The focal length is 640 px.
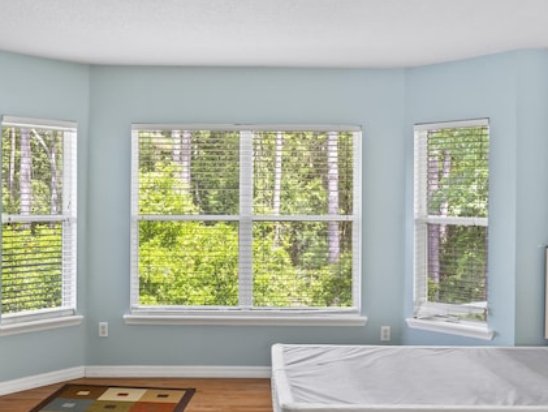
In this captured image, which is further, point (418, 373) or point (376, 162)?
point (376, 162)

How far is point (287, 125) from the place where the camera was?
506cm

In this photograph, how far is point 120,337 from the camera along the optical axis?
5040 millimetres

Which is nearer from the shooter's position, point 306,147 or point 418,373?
point 418,373

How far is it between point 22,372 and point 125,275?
103 centimetres

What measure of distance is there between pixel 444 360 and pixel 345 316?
1.10 metres

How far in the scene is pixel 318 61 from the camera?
484 centimetres

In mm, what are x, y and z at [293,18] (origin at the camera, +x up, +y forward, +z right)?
(1091, 3723, 113)

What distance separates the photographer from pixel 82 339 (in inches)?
197

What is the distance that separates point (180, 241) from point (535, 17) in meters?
2.96

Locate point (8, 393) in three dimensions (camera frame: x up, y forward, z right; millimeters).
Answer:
(-1346, 4544, -1914)

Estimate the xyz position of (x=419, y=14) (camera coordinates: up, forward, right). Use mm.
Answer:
(1084, 3657, 827)

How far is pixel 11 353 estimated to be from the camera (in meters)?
4.59

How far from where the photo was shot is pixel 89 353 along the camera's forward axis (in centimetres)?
504

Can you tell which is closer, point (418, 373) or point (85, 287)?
point (418, 373)

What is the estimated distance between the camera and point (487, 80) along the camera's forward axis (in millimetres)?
4662

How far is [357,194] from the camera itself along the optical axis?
5123 millimetres

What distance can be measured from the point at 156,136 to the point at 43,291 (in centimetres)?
148

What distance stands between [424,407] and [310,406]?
1.82 ft

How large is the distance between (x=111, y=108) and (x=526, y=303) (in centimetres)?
340

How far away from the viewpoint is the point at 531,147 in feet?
14.8
